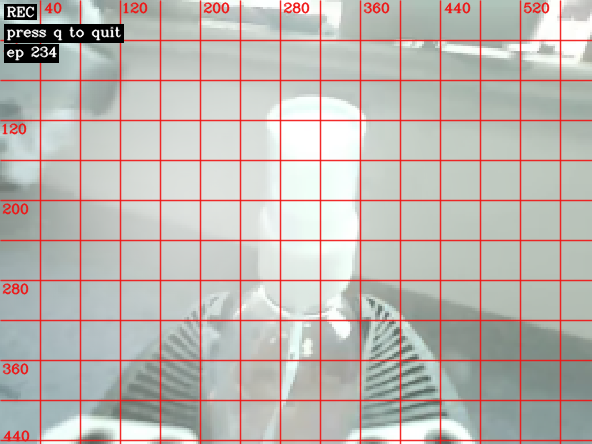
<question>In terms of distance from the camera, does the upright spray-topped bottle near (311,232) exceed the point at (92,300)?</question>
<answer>No</answer>
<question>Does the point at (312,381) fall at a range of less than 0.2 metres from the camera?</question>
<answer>Yes</answer>
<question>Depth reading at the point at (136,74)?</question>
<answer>0.565 metres</answer>
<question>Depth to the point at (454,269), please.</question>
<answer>0.489 metres</answer>
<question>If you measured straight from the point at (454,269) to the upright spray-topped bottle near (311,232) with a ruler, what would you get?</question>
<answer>0.446 metres</answer>
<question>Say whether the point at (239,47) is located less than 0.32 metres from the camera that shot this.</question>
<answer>No</answer>
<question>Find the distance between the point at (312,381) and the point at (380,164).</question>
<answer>0.405 metres</answer>
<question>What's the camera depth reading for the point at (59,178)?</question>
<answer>0.696 metres</answer>
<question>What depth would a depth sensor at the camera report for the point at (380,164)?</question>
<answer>0.480 metres</answer>
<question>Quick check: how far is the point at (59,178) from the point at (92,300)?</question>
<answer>0.349 metres</answer>
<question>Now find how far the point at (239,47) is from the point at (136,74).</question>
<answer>0.179 metres</answer>
